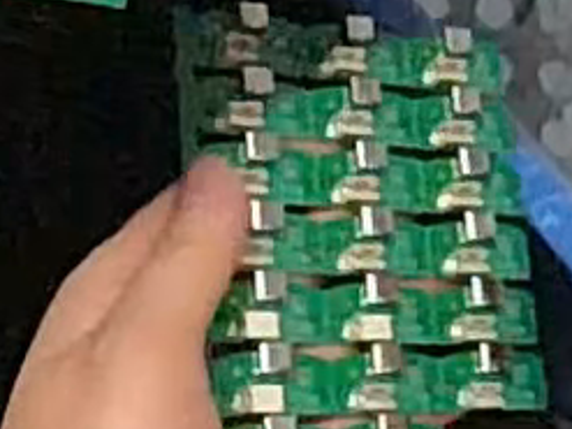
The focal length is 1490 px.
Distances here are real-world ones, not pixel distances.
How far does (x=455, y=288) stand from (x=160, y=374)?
0.10 meters

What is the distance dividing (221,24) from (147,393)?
105 millimetres

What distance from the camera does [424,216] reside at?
0.38 m

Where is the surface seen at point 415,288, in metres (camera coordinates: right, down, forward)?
(0.032, 0.019, 0.371)

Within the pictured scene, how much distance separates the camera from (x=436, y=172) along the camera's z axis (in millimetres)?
379

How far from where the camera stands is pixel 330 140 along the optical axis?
1.209 ft

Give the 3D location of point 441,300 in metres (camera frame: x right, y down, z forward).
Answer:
(0.039, 0.022, 0.372)

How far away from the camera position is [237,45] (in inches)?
14.18

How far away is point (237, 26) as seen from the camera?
36.5 cm

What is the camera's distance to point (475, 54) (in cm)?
39.4

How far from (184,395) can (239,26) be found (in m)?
0.10

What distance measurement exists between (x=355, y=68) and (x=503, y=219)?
5.6 centimetres

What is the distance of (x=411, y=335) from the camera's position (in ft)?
1.20

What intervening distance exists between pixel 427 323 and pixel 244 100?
72 millimetres

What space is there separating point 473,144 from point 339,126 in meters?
0.04

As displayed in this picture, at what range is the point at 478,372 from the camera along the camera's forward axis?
36.8 cm

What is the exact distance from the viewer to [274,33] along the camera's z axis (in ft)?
1.21

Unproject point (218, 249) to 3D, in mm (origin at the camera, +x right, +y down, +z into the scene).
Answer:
(-15, 8, 325)
